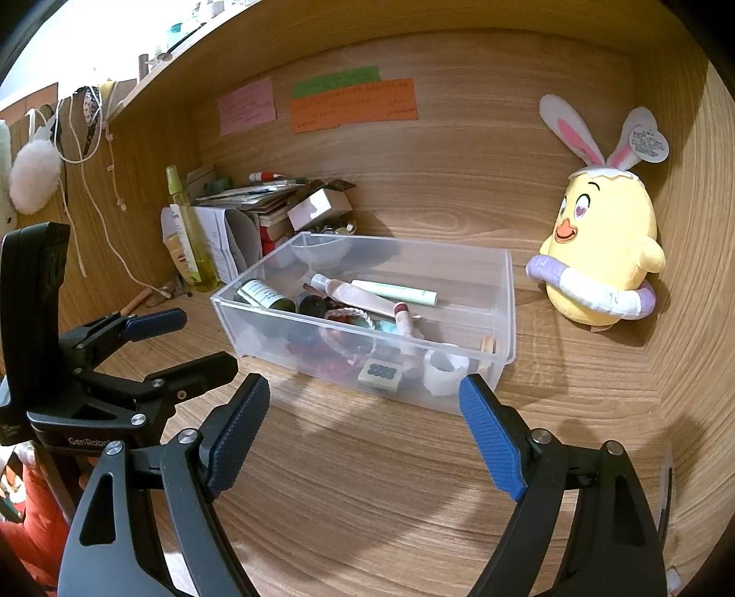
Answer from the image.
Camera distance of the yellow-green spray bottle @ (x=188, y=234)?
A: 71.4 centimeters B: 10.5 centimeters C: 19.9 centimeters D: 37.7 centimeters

D

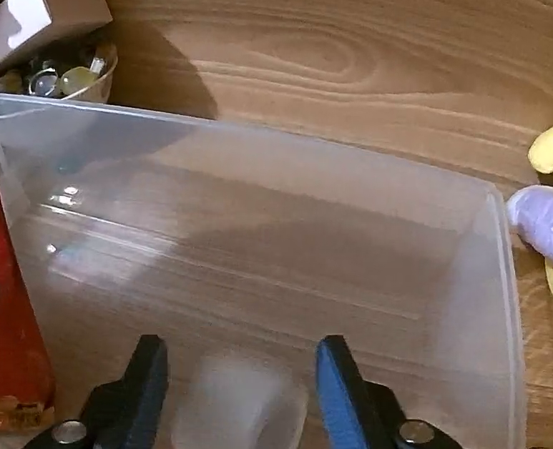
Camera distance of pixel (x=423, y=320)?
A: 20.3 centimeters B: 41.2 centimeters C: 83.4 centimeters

A

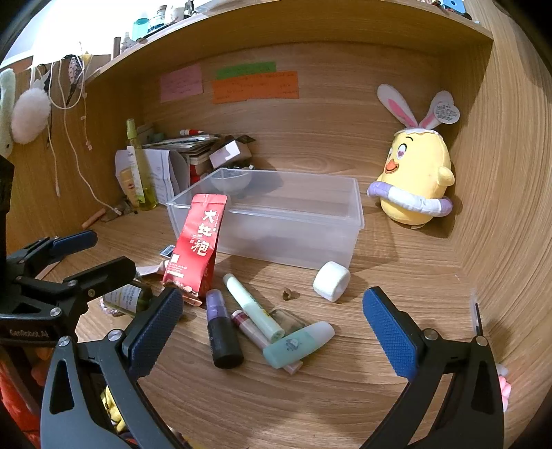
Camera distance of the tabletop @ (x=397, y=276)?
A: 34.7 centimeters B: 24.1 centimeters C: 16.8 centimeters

B

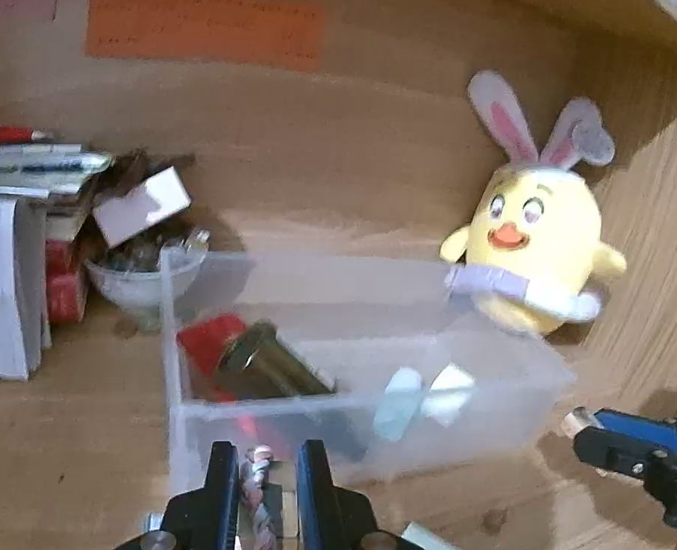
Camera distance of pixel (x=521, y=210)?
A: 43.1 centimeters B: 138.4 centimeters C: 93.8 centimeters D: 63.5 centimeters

A

